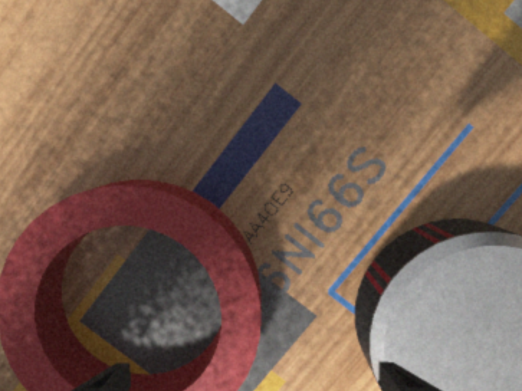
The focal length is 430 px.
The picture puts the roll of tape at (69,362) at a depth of 0.18 metres.
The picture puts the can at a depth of 0.16 metres.
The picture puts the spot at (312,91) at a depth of 0.18 metres.
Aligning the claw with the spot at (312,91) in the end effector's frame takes 0.03 metres to the right and 0.08 metres up.
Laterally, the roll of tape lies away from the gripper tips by 0.08 metres to the left.
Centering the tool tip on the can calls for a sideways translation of 0.08 metres to the right.
